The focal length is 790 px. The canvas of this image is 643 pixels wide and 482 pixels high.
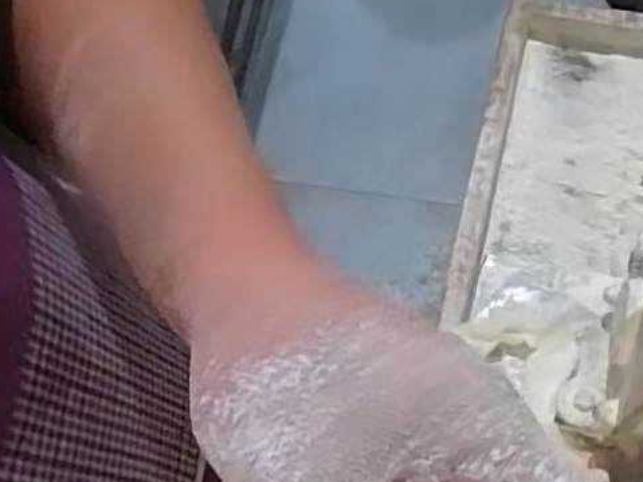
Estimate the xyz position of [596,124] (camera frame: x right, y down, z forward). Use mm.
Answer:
(327, -138, 920)

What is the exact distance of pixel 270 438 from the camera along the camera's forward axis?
0.609 feet

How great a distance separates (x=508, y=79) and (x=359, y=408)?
81.7 centimetres

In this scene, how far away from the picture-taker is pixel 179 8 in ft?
0.954

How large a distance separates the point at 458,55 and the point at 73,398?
151.9 centimetres

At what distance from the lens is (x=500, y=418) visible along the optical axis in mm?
191

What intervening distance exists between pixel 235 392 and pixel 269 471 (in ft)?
0.069

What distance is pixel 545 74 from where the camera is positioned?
96.2 cm

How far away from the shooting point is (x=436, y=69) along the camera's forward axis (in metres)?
1.748

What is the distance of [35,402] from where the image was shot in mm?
316

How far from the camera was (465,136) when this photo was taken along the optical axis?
5.878 feet

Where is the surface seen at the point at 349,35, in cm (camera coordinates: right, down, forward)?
(7.1, -45.3, 182.3)

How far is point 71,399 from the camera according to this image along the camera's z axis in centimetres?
32.5

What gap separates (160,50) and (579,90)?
0.767 meters

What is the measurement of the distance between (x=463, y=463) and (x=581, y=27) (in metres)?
0.872

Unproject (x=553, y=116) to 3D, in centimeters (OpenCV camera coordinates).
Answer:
(27.8, -14.9, 93.5)

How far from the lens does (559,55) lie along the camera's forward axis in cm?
97.2
